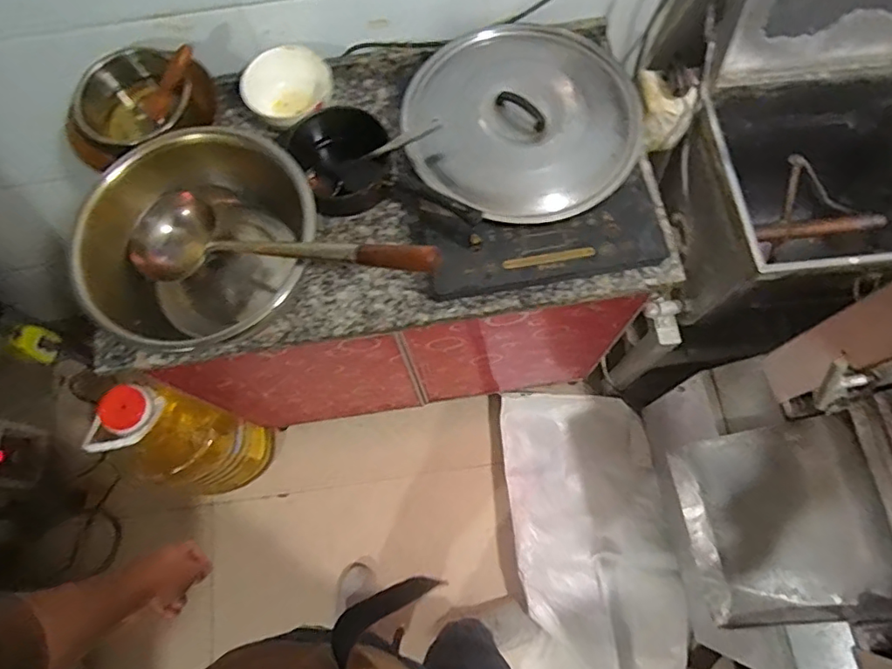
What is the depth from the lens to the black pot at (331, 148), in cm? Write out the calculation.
Edge pixels: (320, 110), (372, 207)
Real span parallel to the image plane ~ 15.7 cm
Apparent span = sqrt((372 - 320)**2 + (207 - 110)**2) = 110 px
Focal length ~ 560 px
Depth = focal length * real span / apparent span = 560 * 15.7 / 110 = 79.9 cm
